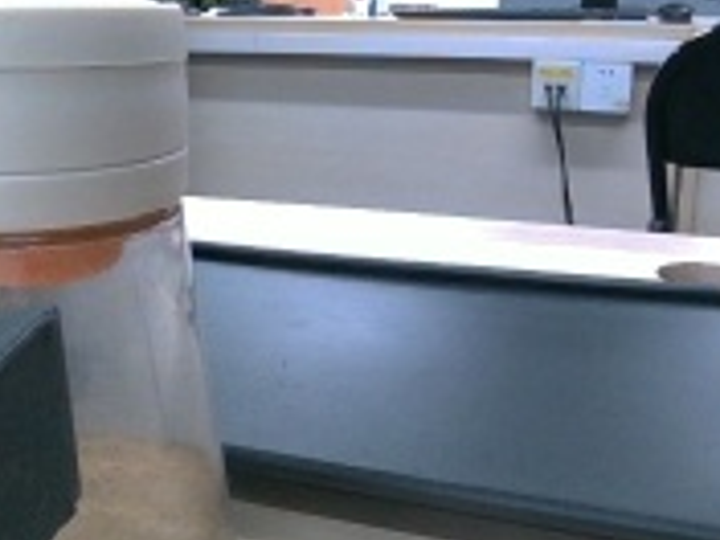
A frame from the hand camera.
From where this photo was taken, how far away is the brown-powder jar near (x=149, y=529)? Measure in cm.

Around 20.2 cm.

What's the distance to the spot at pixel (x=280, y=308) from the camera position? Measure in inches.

17.7 in or so.

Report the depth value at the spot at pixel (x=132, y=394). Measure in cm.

19.3 cm from the camera.

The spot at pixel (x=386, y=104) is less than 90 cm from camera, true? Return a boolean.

False

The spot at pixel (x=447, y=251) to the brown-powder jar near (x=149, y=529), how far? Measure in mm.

approx 418 mm

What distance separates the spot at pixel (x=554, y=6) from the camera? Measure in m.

The depth is 2.029 m.

